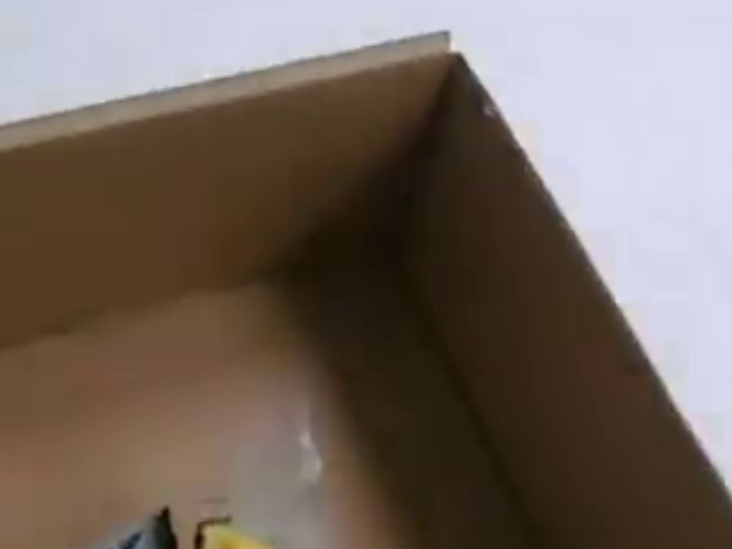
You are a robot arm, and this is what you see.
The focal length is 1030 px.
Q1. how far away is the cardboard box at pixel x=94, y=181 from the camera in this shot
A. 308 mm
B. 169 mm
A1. B

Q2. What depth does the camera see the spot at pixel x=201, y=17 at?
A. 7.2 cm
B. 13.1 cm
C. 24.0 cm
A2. C

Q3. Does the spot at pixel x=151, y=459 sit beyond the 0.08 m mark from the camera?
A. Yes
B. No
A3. A

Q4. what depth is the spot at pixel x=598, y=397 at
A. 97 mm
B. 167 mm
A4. B

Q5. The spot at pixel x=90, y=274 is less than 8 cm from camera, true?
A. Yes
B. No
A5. B

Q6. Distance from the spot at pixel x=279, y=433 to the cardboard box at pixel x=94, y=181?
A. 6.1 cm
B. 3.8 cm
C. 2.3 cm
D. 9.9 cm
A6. A

